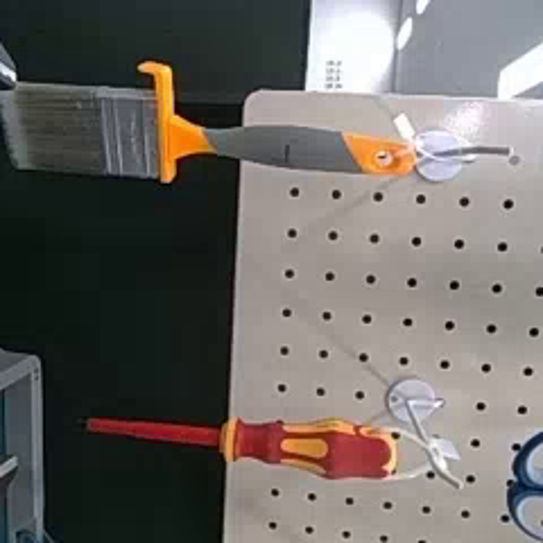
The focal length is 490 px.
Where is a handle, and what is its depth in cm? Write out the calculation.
Location: (331, 446)
Opposite edges: (222, 449), (397, 449)
Apparent size = 397 - 222 = 175 px
Real size ~ 9.9 cm
Distance = focal length * real size / apparent size = 490 * 9.9 / 175 = 27.7 cm
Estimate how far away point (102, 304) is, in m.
0.389
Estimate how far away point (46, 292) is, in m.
0.393
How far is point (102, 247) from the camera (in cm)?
38.3
